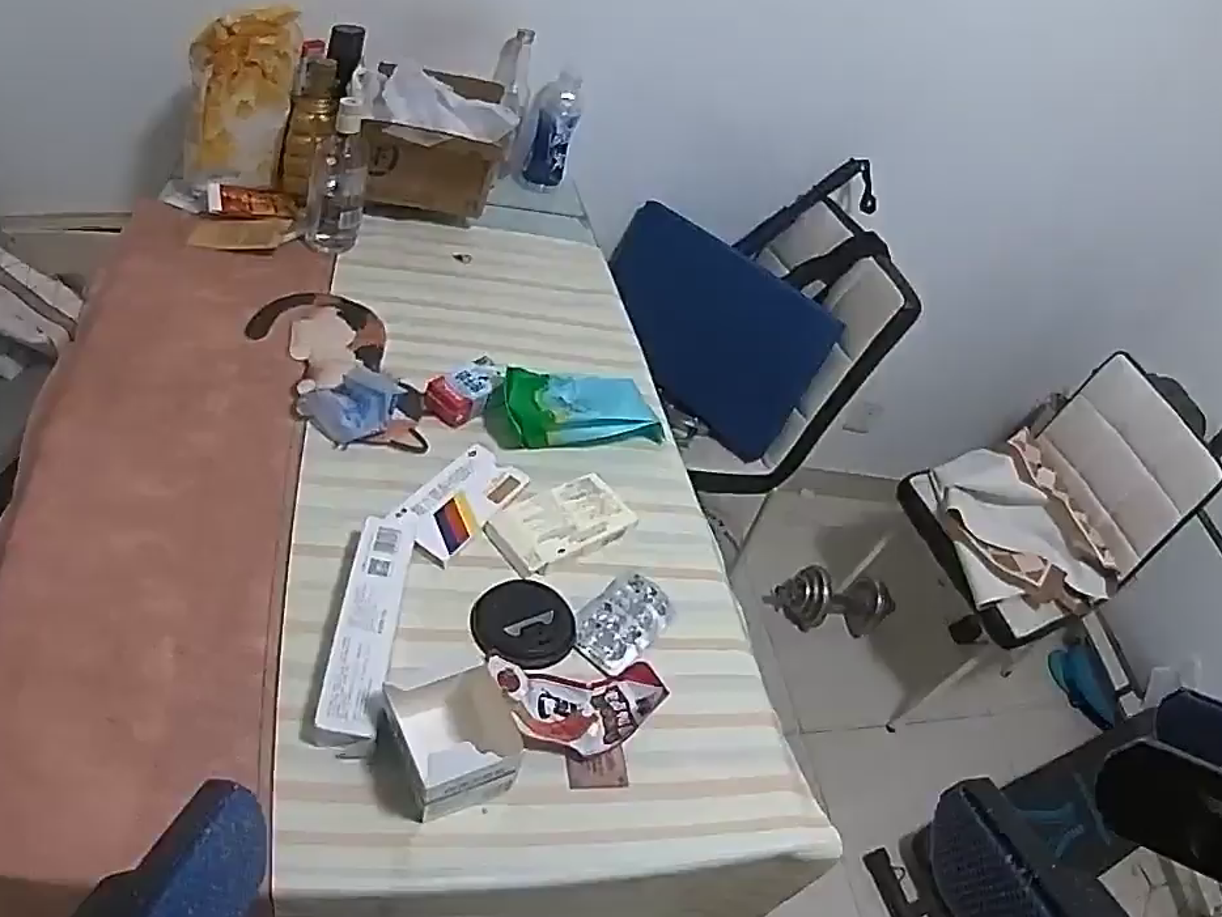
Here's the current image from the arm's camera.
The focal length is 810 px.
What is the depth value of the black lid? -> 69.3cm
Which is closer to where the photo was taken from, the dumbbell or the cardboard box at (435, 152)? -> the cardboard box
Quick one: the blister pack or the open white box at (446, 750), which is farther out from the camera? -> the blister pack
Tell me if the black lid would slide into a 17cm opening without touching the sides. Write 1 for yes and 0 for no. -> 1
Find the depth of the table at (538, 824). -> 58.1cm
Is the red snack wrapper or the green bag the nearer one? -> the red snack wrapper
